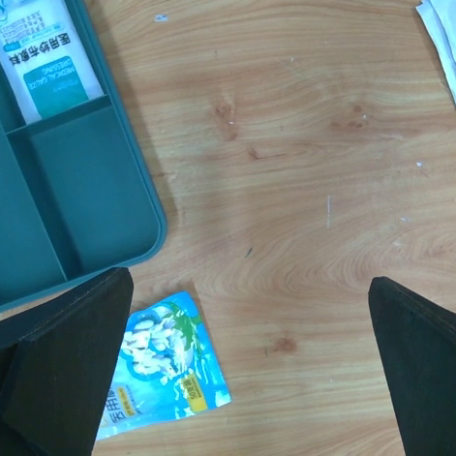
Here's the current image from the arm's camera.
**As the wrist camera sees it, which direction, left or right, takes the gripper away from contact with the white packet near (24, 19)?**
right

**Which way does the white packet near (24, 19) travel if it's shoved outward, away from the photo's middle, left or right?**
left

